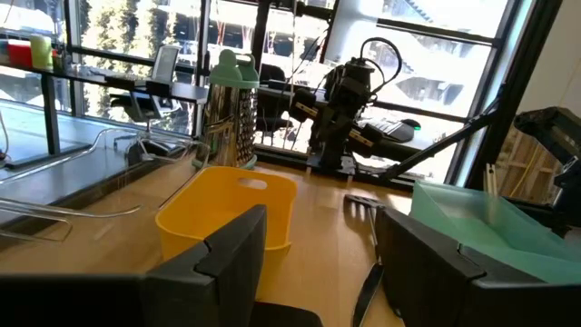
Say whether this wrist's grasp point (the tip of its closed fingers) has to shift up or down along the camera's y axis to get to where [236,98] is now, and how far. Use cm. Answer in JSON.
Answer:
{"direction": "up", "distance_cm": 15.8}

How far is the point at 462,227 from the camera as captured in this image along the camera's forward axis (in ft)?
1.994

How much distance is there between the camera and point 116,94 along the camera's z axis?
9.449 ft

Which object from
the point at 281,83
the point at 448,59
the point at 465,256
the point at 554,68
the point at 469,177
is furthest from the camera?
the point at 448,59

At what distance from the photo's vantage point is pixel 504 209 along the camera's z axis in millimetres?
618

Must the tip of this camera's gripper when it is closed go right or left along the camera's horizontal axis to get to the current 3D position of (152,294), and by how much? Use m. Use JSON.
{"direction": "left", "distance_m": 0.028}

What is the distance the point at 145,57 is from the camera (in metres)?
3.521

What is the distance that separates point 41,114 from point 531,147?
5.614 metres

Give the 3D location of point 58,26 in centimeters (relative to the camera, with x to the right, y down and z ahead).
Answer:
(-281.4, -167.4, 348.8)

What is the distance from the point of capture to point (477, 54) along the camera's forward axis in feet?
10.505

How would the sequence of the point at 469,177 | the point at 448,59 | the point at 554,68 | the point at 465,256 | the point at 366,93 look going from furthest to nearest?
the point at 448,59 > the point at 554,68 > the point at 469,177 > the point at 366,93 > the point at 465,256

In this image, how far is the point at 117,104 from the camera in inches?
113.00

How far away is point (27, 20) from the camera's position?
3.464 metres

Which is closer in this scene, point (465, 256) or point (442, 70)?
point (465, 256)

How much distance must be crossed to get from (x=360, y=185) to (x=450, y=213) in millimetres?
211

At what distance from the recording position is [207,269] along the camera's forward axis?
0.061 metres

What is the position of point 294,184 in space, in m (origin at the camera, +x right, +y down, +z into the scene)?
(0.002, 0.029, 0.459)

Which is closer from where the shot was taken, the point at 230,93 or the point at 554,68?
the point at 230,93

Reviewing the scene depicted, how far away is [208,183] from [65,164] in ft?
1.121

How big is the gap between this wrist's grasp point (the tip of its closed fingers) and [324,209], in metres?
0.479

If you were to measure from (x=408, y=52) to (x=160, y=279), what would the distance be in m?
3.720

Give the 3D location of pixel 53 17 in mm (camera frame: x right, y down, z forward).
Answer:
(-2865, -1774, 3472)

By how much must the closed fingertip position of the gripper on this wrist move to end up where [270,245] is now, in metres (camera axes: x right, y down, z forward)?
(-0.043, 0.094, 0.309)

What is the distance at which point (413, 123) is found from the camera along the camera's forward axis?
4.738ft

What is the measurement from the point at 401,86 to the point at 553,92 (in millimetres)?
1389

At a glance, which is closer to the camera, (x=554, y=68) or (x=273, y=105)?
(x=273, y=105)

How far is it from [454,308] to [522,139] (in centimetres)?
380.4
